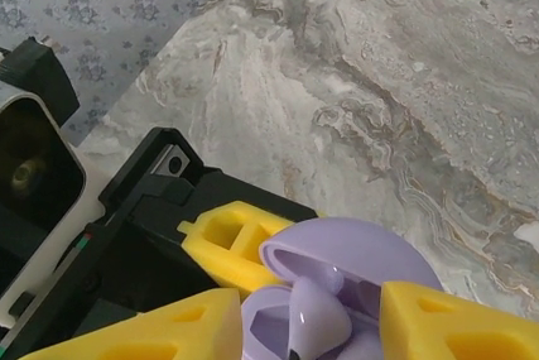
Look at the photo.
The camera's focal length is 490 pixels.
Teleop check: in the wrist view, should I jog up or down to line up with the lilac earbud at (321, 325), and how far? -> Down: 0.011 m
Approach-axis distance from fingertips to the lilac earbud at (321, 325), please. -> 0.006 m
